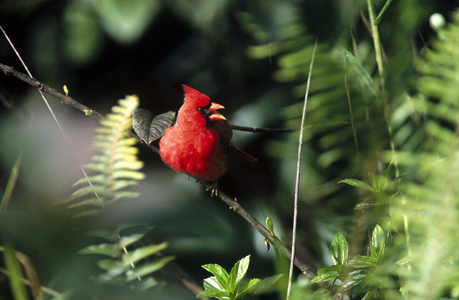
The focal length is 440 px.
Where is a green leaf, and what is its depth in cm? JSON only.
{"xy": [361, 72], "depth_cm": 59.9}
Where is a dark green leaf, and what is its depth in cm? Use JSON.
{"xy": [151, 124], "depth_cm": 67.2}
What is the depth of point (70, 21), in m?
0.855
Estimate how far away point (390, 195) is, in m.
0.601
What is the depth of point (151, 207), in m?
0.799
